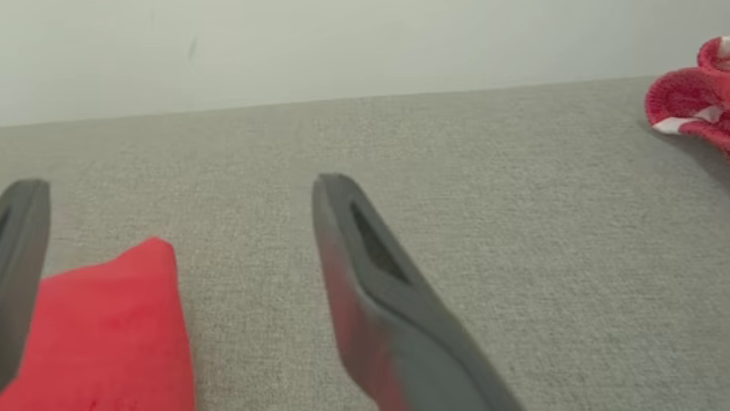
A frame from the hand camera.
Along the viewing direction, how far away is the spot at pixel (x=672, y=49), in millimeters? Estimated at 655 millimeters.
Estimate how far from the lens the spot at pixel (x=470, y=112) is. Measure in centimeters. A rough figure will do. 44 centimeters or so.
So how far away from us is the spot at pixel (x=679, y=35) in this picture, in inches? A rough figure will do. Close to 26 inches.
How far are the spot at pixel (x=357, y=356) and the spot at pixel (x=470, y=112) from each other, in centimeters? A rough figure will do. 37 centimeters
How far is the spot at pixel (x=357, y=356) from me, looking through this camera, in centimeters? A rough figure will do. The spot at pixel (x=357, y=356) sits about 9 centimeters away.
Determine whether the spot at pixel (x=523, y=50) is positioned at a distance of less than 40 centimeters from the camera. Nope.
